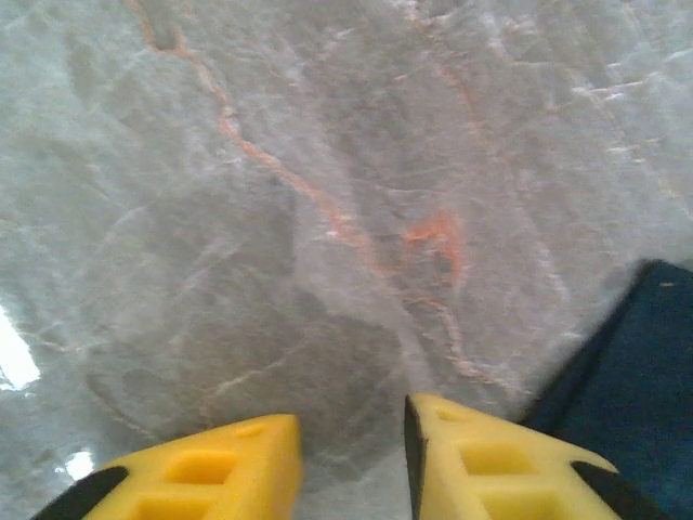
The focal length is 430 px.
### From the camera, how far is the navy cloth at (639,368)?
11 centimeters

### need distance the navy cloth at (639,368) to the spot at (393,44)
10 centimeters

### Estimate depth: the spot at (457,112).
10 centimeters

### Does the spot at (510,139) fall at a range of less than 6 centimeters from the camera?
no

### Checking: how far is the spot at (158,430) from my camera right now?
9 centimeters

### Compare the depth of the spot at (16,134) and the spot at (500,339); which is closer to the camera?
the spot at (16,134)

### Give me the depth of the spot at (267,439).
7 centimeters

### Estimate the camera's range to the spot at (393,44).
9 centimeters

